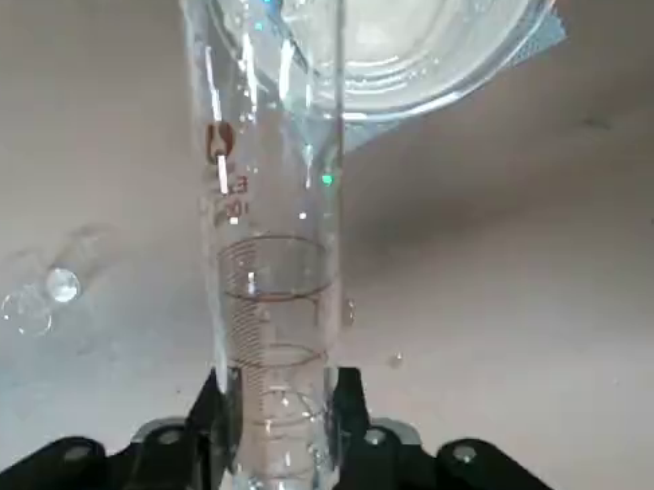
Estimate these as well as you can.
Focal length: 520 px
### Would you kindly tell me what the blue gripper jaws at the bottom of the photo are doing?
The gripper jaws are actually black, and they are on either side of a clear tube.

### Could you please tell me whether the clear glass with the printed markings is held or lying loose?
Held between the gripper's jaws

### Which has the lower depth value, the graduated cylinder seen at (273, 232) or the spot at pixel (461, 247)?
the graduated cylinder seen at (273, 232)

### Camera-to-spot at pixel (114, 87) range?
approx. 374 mm

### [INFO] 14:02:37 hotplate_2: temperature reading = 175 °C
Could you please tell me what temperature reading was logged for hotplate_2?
The logged temperature reading for hotplate_2 was 175 °C.

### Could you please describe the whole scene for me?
A clear graduated cylinder with reddish-brown markings is positioned between two black gripper jaws above a pale surface. Behind it, near the top, is a round transparent dish or container with something light blue beneath its edge. A few clear droplets or small round spots can be seen on the surface.

